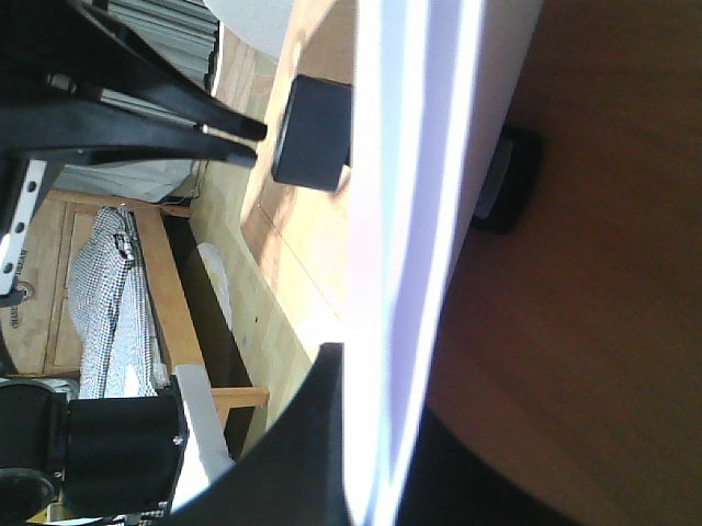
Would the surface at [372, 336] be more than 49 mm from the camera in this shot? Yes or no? yes
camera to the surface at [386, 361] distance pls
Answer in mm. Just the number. 71
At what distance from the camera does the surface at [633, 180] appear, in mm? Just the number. 155
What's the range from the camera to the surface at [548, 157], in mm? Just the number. 182
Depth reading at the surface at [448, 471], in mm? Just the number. 71
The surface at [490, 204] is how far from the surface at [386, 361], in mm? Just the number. 129
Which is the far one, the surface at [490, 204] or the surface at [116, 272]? surface at [116, 272]
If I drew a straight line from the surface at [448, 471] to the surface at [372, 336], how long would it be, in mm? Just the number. 20
